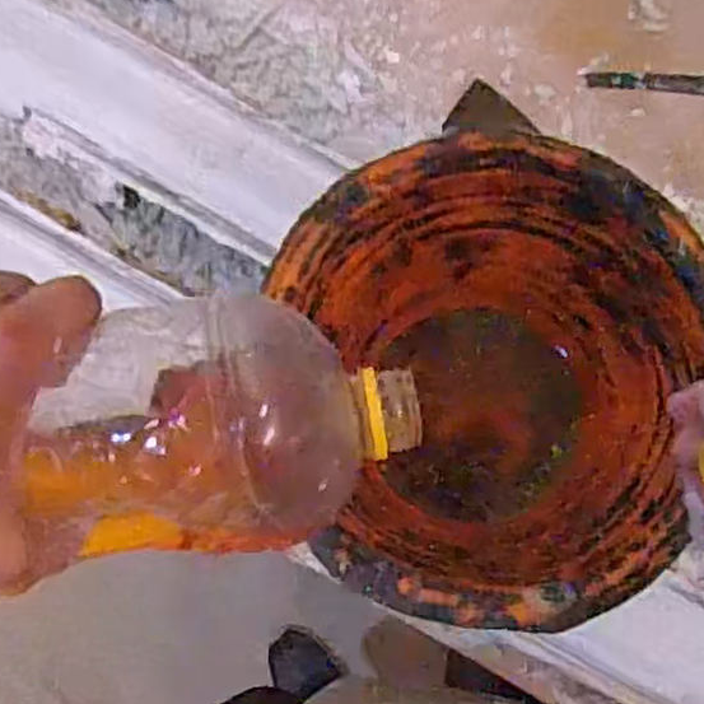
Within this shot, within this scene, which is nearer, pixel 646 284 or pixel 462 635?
pixel 646 284

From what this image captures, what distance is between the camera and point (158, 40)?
704 mm

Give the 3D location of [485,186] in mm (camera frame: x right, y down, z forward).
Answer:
(76, -91, 484)

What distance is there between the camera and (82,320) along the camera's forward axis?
294 mm

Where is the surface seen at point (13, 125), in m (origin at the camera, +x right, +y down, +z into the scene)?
(-0.242, -0.161, 0.678)

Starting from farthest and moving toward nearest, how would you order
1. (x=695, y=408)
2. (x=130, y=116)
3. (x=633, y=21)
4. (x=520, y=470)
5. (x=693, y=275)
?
(x=633, y=21)
(x=130, y=116)
(x=520, y=470)
(x=693, y=275)
(x=695, y=408)

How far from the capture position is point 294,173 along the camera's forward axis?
636mm

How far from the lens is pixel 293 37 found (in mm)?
715

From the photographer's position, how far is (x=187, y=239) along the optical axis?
68.0 cm

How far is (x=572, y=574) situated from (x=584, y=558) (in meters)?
0.012

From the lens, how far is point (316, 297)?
0.470 meters

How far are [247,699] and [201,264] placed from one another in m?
0.484

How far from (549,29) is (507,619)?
0.502m

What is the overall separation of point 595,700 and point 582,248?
1.121ft

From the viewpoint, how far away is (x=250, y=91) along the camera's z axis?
70.3 cm

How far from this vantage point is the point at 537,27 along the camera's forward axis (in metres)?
0.709

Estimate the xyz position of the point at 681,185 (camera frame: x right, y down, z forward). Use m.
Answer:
(0.264, -0.132, 0.669)

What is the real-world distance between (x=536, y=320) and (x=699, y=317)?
15.4 cm

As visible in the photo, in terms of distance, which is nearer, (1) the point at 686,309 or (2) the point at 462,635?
(1) the point at 686,309

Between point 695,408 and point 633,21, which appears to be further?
point 633,21

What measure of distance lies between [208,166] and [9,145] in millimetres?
158

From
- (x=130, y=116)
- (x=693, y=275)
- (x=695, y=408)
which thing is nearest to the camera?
(x=695, y=408)

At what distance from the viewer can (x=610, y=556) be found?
16.48 inches
